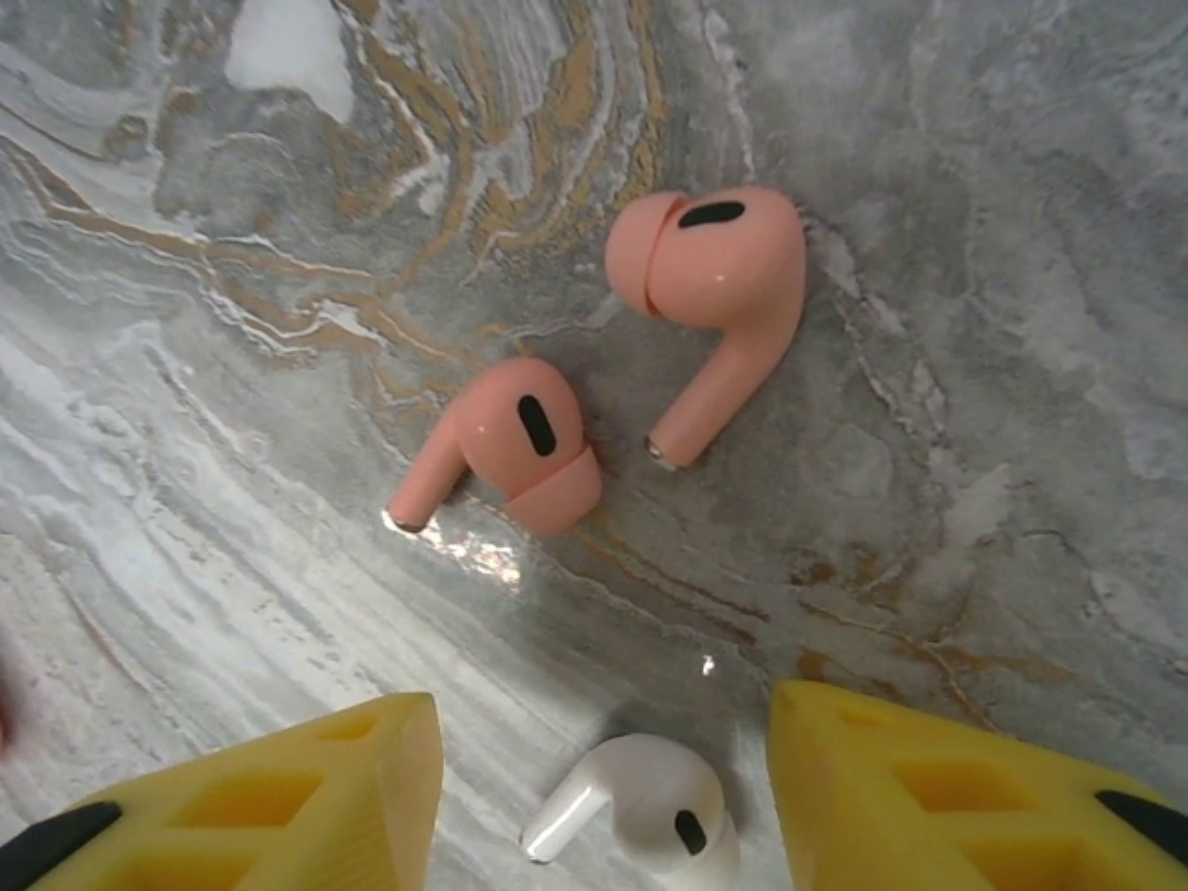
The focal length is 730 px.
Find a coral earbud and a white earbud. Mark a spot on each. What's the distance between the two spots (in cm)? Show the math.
Coral earbud: pixel (715, 260), depth ≈ 7.0 cm
White earbud: pixel (674, 826), depth ≈ 8.8 cm
Gap across the image ≈ 6.4 cm
Depth gap = 8.8 - 7.0 = 1.8 cm
Straight-line distance = √(gap across the image² + depth gap²) = √(6.4² + 1.8²) = 6.6 cm
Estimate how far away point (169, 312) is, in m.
0.11
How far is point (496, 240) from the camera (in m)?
0.09
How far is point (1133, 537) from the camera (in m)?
0.08
